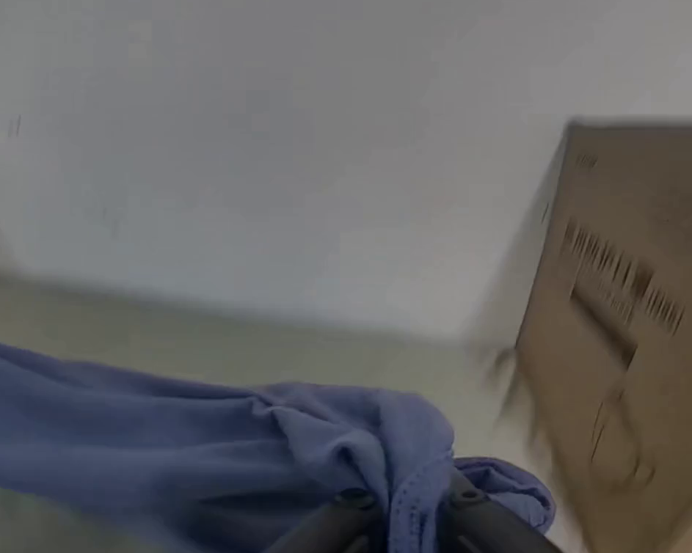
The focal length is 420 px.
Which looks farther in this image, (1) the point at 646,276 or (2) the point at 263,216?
(2) the point at 263,216

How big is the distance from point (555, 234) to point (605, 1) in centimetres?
47.1

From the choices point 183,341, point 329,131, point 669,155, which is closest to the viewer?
point 669,155

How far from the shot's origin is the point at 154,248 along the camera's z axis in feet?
2.896

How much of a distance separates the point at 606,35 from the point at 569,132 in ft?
0.692

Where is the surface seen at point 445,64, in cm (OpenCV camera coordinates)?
(16.4, -38.2, 66.9)

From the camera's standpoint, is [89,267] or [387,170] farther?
[89,267]

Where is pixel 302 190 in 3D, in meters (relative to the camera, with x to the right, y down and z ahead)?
(-0.085, -0.166, 0.795)

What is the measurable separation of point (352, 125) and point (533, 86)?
0.339 metres

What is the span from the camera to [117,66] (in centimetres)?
74.5

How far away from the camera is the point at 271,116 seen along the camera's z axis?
0.751 metres

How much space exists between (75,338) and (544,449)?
2.485 feet

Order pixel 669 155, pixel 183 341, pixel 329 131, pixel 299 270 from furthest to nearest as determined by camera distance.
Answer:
pixel 299 270
pixel 329 131
pixel 183 341
pixel 669 155

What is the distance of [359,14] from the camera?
0.658 metres

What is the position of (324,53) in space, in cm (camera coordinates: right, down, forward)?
(-5.0, -40.5, 69.4)

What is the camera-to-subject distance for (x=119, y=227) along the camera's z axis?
877mm

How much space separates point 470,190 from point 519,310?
27.8 cm

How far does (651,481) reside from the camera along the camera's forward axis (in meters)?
0.299

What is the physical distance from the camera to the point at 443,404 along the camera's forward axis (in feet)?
1.890

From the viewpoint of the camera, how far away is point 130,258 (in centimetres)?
90.1

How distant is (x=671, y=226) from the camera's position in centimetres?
35.2

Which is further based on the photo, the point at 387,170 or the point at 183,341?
the point at 387,170

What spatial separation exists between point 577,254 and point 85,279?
987mm
